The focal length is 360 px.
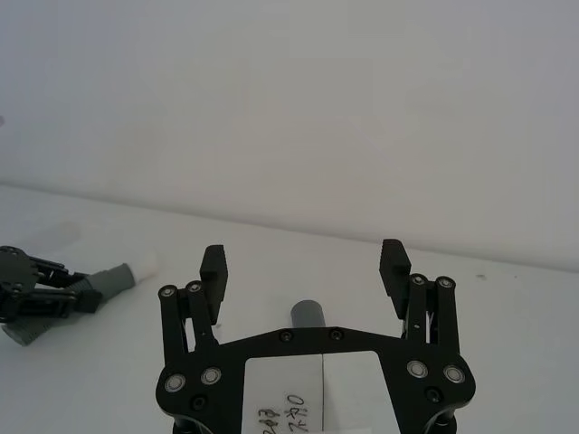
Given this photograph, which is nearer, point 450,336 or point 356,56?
point 450,336

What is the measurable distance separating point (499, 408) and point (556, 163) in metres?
0.236

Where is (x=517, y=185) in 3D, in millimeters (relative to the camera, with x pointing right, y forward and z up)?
(231, 358, 31)

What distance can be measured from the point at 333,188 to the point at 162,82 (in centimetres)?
23.2

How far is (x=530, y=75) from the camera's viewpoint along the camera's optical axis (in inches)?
12.29

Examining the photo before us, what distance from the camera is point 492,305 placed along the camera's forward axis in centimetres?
33.4

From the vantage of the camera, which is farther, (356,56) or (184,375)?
(356,56)

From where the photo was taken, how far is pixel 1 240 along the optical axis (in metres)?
0.411

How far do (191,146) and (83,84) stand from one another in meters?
0.154

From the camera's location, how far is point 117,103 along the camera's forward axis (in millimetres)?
438

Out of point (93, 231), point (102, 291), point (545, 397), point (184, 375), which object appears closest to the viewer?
point (184, 375)

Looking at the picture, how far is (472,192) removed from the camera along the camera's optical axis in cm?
37.3

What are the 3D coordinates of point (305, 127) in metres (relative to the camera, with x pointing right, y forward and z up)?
(0.015, 0.387, 0.097)

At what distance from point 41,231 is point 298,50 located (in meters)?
0.370

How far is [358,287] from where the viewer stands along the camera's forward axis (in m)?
0.352

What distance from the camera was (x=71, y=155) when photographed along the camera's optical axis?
0.499 meters

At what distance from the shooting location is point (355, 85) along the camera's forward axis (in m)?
0.351

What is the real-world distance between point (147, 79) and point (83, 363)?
0.307 metres

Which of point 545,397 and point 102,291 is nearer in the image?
point 545,397

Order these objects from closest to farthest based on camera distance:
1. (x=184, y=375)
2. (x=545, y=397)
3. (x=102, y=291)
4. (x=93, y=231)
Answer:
(x=184, y=375), (x=545, y=397), (x=102, y=291), (x=93, y=231)

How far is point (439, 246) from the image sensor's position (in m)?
0.409

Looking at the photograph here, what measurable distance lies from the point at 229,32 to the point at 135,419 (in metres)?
0.349

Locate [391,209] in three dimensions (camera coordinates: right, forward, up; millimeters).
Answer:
(114, 404, 8)
